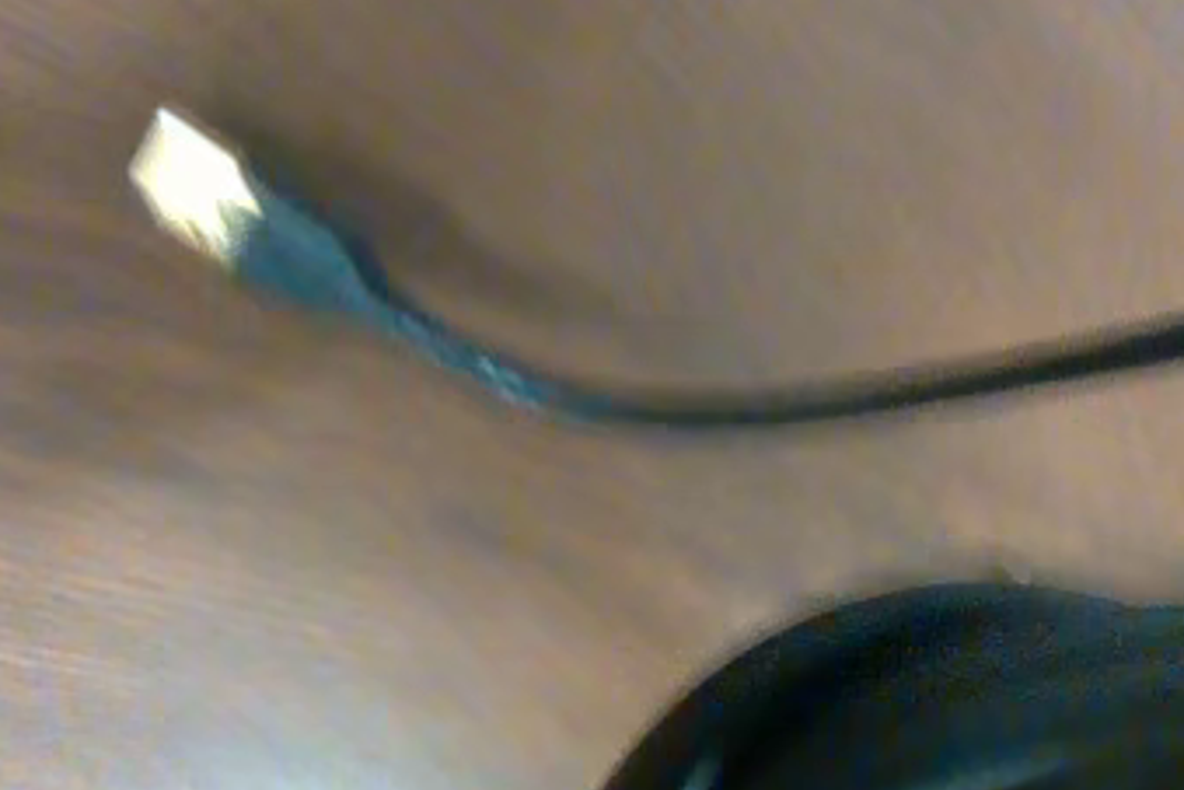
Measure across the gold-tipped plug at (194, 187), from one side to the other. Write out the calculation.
True size: about 1.4 cm
Edges: (169, 227), (222, 145)
Size in pixels = sqrt((222 - 169)^2 + (227 - 145)^2) = 98 px
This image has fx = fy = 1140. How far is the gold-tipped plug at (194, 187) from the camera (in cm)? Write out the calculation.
Distance from the camera = focal length * true size / size in pixels = 1140 * 1.4 / 98 = 16.3 cm
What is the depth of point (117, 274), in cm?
16.1
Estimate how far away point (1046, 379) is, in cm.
26.9
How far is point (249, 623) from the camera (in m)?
0.183
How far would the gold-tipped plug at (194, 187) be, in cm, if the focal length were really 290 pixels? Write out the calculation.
Distance from the camera = focal length * true size / size in pixels = 290 * 1.4 / 98 = 4.1 cm
